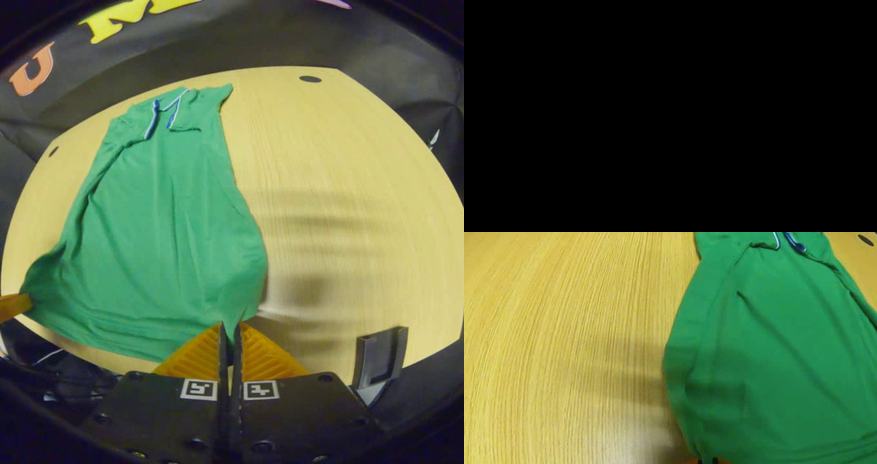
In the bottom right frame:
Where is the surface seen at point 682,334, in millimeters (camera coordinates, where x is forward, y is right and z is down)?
(174, 9, -11)

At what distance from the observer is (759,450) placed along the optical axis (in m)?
0.134

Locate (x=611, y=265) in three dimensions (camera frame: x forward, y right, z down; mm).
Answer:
(234, -66, -103)

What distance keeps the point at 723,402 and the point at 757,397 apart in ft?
0.085

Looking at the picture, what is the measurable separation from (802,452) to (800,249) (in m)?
0.270

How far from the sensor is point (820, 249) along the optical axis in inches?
10.13

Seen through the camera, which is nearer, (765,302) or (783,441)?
(783,441)

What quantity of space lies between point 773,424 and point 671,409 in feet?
0.246

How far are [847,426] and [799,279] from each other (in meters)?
0.183

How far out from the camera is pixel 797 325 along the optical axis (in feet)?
0.621

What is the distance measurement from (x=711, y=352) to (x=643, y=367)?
5.5 centimetres

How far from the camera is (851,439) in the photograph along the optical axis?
13.3 centimetres

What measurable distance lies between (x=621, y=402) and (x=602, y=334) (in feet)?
0.223

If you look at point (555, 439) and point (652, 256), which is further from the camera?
point (652, 256)

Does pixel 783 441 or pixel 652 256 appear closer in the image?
pixel 783 441

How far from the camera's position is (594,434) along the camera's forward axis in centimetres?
15.2

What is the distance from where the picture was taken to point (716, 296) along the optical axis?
191 millimetres

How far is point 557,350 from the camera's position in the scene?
0.186m

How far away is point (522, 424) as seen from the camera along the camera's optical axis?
153mm

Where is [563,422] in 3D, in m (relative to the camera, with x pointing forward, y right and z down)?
(0.156, -0.084, 0.062)

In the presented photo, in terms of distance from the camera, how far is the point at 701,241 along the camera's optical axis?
0.786ft
